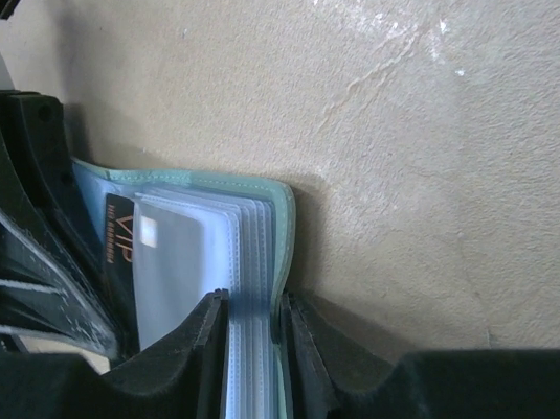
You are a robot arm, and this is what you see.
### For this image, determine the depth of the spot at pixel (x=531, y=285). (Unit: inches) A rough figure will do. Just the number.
4

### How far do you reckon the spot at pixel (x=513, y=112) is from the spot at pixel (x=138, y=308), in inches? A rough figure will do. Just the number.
6

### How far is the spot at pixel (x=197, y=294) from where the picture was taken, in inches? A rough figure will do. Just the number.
6

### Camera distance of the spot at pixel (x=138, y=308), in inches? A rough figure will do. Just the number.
7

